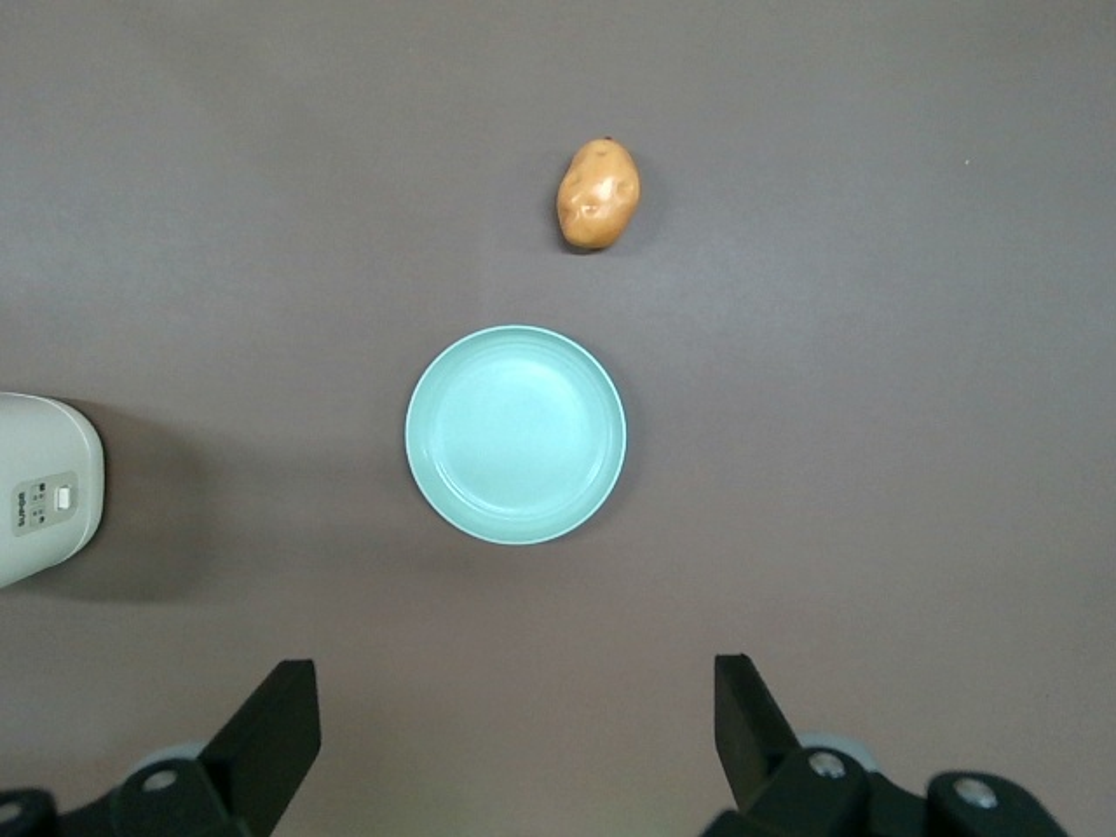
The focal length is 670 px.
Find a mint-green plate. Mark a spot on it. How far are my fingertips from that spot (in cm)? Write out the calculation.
Where the fingertips would meet: pixel (523, 650), depth ≈ 15.5 cm
Mint-green plate: pixel (517, 435), depth ≈ 61.9 cm
Ahead = object depth - fingertip depth = 61.9 - 15.5 = 46.4 cm
Right of the fingertips ≈ -3.5 cm
Down from the fingertips ≈ -3.9 cm
Total distance = sqrt(ahead^2 + right^2 + down^2) = sqrt(46.4^2 + (-3.5)^2 + (-3.9)^2) = 46.7 cm
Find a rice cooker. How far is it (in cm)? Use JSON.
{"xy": [44, 506], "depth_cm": 54.5}
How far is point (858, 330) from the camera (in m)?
0.62
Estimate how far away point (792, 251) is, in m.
0.61
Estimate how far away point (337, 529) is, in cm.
63.8
